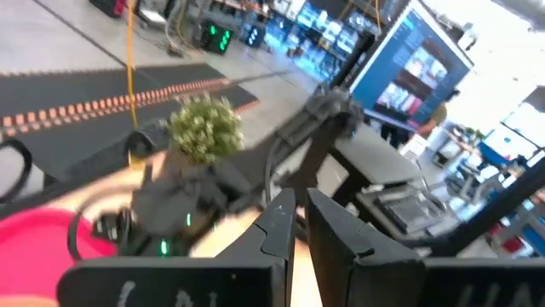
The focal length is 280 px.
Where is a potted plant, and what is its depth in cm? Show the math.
Pixel: (203, 127)
Endpoints: (170, 135), (241, 141)
Apparent span = sqrt((241 - 170)**2 + (141 - 135)**2) = 71 px
Physical span ~ 15.2 cm
Distance from the camera = focal length * physical span / apparent span = 280 * 15.2 / 71 = 59.9 cm
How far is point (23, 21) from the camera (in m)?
2.60
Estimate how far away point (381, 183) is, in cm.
101.6
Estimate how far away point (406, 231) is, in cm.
92.2
